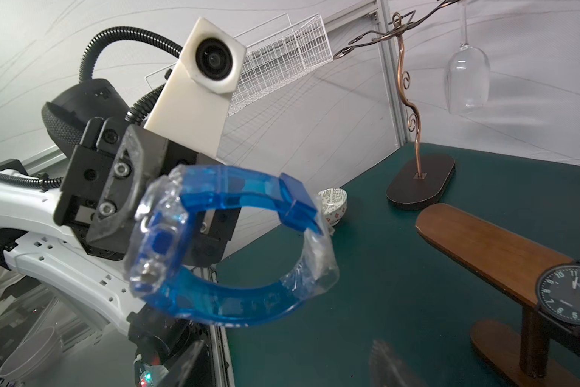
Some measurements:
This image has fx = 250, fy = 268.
### Determine whether the low brown wooden T-shaped stand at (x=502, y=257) is positioned to the right of the gripper in the frame.
A: Yes
B: No
A

### Check the distance from my fingertips to the black watch at (x=577, y=290).
A: 2.3 cm
B: 4.9 cm
C: 21.6 cm
D: 10.2 cm
C

### What depth does the camera see the low brown wooden T-shaped stand at?
A: 22.4 cm
B: 13.9 cm
A

